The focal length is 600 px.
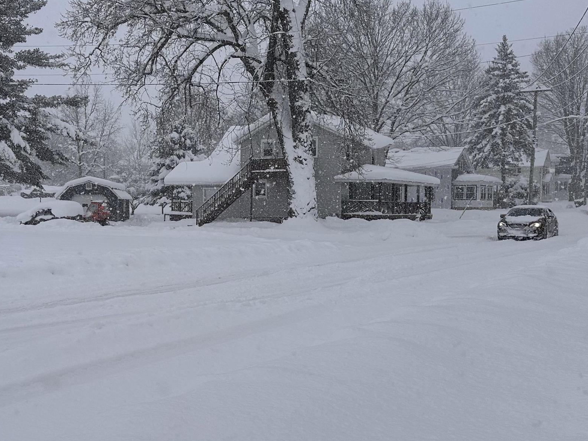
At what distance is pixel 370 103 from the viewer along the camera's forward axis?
3465 centimetres

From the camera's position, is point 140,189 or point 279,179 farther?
point 140,189

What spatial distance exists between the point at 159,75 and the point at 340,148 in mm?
17304

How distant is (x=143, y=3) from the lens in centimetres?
1965

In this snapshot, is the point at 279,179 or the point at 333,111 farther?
the point at 279,179

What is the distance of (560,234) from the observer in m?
26.5

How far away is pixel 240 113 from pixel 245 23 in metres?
4.64

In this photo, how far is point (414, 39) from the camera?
3890 cm

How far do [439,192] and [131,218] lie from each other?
1136 inches

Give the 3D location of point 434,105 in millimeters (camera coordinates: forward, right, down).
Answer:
(43238, 9480, -7967)

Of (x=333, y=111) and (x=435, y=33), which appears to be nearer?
(x=333, y=111)

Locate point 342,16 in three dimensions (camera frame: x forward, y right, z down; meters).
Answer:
(23.13, 1.80, -7.81)

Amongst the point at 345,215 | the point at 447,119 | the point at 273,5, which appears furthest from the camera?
the point at 447,119

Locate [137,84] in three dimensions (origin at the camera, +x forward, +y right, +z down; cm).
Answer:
(2050, -553, -482)

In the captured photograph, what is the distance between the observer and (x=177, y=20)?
1986 cm

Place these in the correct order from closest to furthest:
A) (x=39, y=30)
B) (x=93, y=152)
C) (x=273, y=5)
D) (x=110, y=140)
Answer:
(x=273, y=5), (x=39, y=30), (x=93, y=152), (x=110, y=140)

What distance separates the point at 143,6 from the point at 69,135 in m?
12.8

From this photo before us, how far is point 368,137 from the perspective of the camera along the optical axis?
87.9ft

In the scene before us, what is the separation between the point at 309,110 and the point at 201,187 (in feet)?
51.9

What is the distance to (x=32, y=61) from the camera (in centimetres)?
3092

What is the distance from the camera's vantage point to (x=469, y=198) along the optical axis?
59.9 m

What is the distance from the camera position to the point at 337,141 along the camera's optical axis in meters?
36.3

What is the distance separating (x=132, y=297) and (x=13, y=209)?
2931 centimetres
